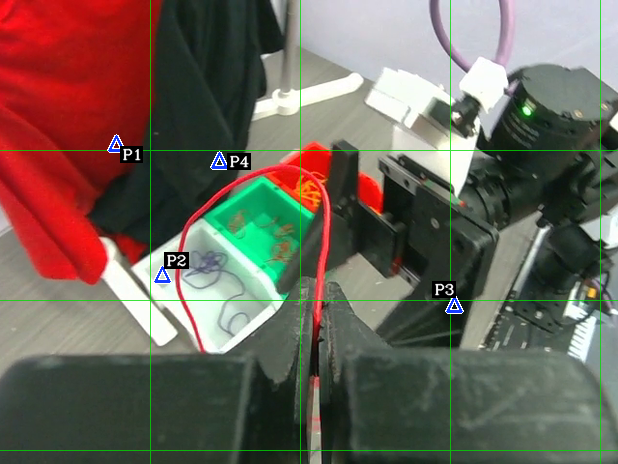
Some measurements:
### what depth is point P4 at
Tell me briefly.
Point P4 sits 43.8cm from the camera.

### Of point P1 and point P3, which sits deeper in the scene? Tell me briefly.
Of the two, point P1 and point P3, the farther is point P1.

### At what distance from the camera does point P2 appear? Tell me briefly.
Measured from the camera, point P2 is 60.4cm away.

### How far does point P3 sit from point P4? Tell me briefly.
As the crow flies, point P4 to point P3 is 29.1cm.

